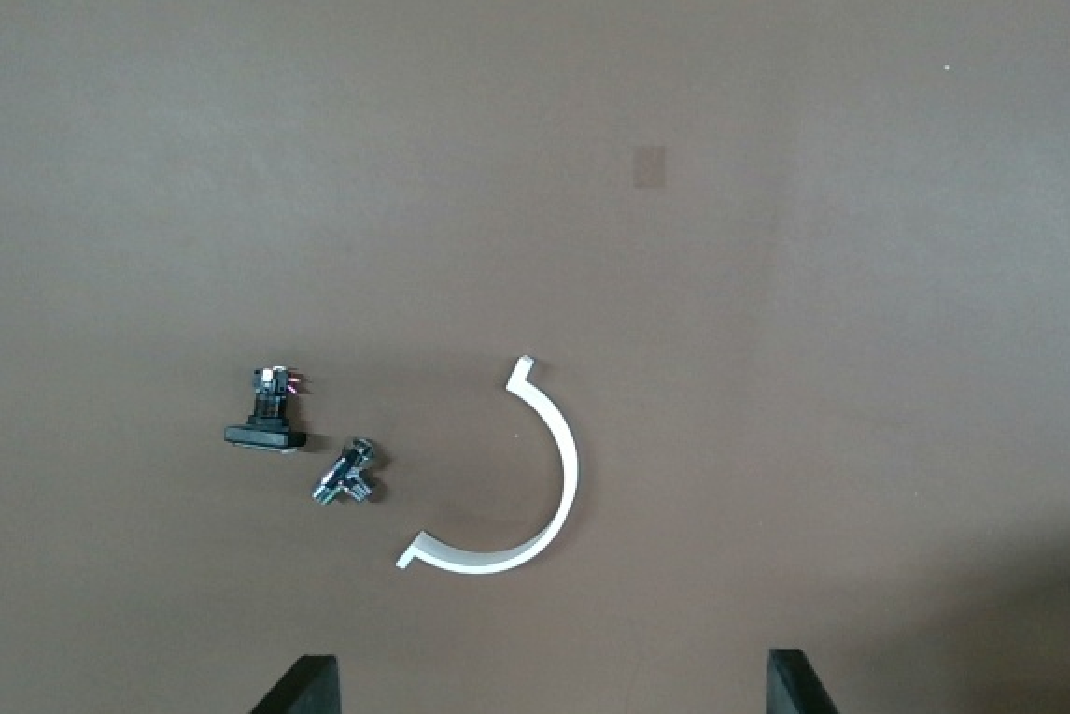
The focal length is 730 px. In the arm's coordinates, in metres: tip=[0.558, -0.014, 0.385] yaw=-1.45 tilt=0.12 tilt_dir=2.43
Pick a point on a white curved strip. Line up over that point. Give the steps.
White curved strip: pixel (424, 546)
Where the gripper would land: (635, 390)
Error right in the image ≈ -0.166 m
Error up in the image ≈ -0.122 m
Image right, in the arm's axes = (cos(yaw), sin(yaw)) = (cos(-1.45), sin(-1.45)) = (0.121, -0.993)
Image up, in the arm's axes = (-sin(yaw), cos(yaw)) = (0.993, 0.121)
Move = error right × image right + error up × image up = -0.166 × (0.121, -0.993) + (-0.122) × (0.993, 0.121) = (-0.141, 0.150) m
Target = tip + move = (0.558, -0.014) + (-0.141, 0.150) = (0.417, 0.136) m
Length of the move = √((-0.141)² + 0.150²) = 0.206 m
Already lined up (within 0.02 m)? 0.206 ≥ 0.02, so no
